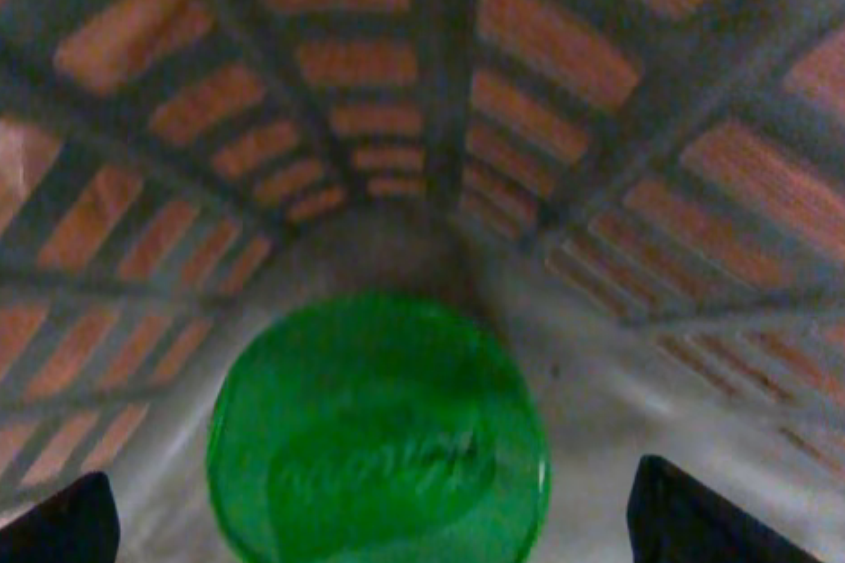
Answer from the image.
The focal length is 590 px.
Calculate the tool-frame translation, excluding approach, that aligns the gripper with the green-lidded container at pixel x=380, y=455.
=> Right by 0.4 cm and up by 0.7 cm
